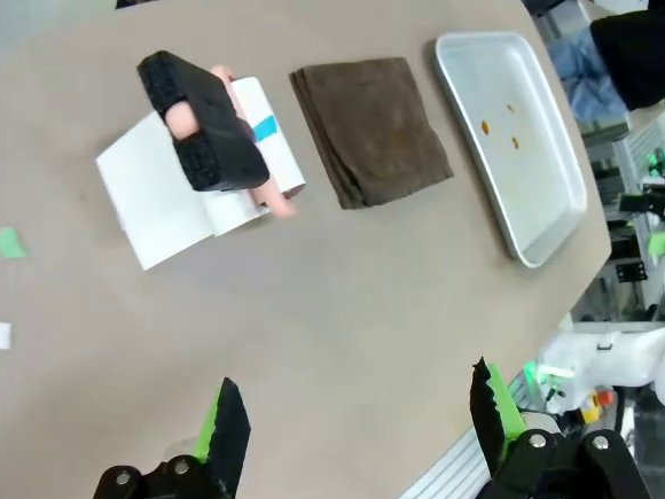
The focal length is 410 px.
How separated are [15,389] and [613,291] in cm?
279.3

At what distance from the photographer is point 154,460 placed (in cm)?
29.2

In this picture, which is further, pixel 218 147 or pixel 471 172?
pixel 471 172

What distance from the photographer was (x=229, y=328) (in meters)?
0.345

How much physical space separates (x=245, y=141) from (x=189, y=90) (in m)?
0.059

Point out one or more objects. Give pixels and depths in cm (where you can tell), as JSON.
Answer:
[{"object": "taupe-brown table", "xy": [349, 293], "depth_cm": 41.4}, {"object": "folded brown cloth", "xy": [372, 130], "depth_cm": 44.2}, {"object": "lint roller", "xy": [284, 170], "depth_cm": 32.4}, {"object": "shiny steel tray", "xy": [509, 201]}]

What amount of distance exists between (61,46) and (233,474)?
0.371 metres

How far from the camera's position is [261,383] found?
0.354 m

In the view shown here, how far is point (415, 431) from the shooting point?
44.1 centimetres

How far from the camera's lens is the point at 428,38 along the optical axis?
53.4 cm

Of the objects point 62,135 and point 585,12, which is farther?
point 585,12

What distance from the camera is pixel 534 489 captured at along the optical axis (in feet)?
0.248

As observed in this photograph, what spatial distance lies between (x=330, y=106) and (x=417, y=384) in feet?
1.056

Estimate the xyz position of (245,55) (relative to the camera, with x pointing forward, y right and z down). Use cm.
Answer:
(38.2, -8.7, -19.5)

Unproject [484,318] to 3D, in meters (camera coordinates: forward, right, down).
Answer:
(0.523, 0.203, 0.090)

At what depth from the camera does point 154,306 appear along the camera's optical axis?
31.3cm

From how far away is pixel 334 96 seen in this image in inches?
16.59

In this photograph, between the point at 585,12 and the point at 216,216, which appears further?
the point at 585,12
